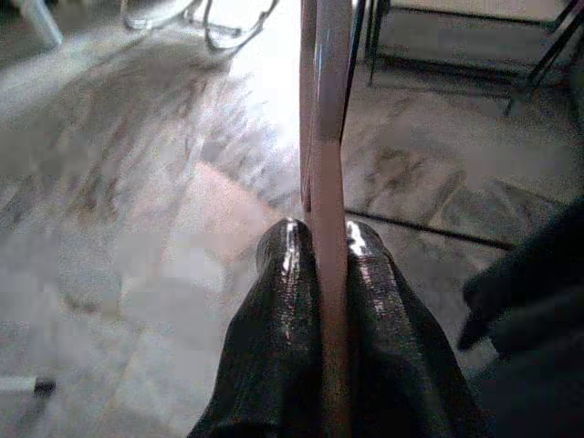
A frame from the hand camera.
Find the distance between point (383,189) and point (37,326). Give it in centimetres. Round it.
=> 87 cm
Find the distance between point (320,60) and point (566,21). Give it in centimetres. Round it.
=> 136 cm
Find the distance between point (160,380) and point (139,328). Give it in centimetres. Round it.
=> 12 cm
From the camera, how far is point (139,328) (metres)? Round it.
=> 0.77 m
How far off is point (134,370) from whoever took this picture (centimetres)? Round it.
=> 72 cm
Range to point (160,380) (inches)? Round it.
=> 28 in
